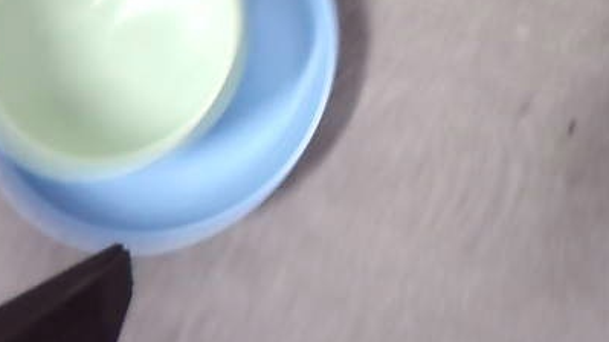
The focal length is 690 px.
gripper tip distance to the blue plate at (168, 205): 25.6cm
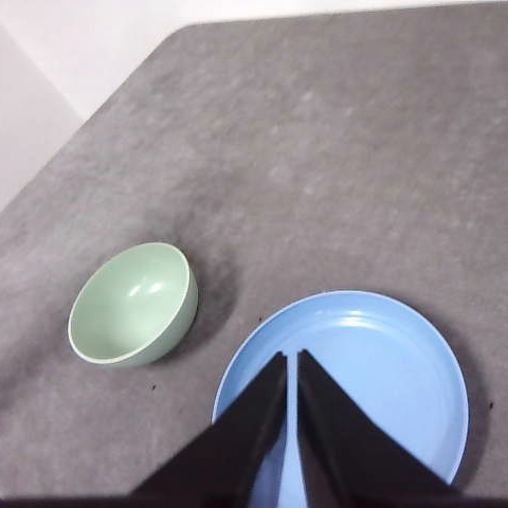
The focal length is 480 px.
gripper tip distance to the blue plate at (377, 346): 29.5cm
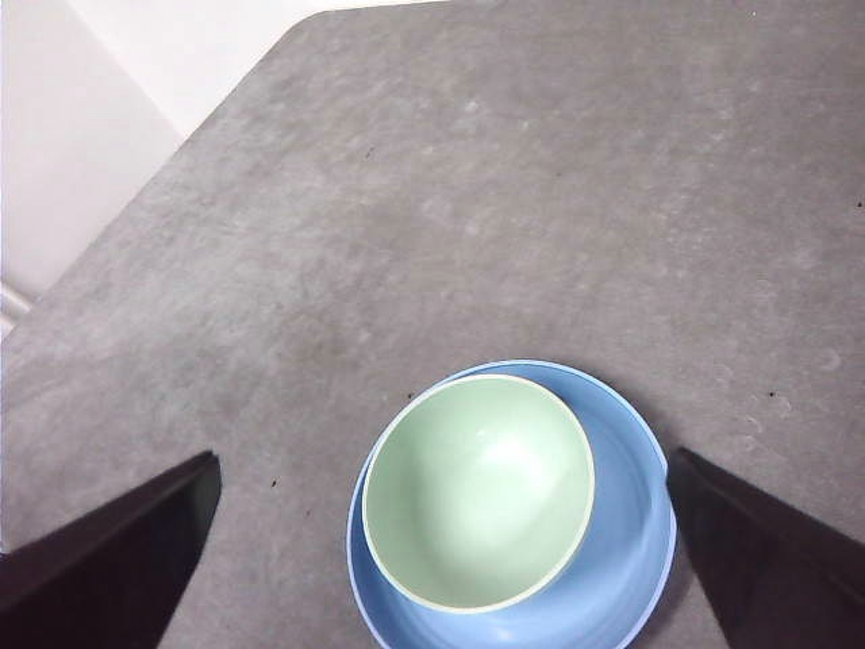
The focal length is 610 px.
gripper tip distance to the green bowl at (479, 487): 28.5cm
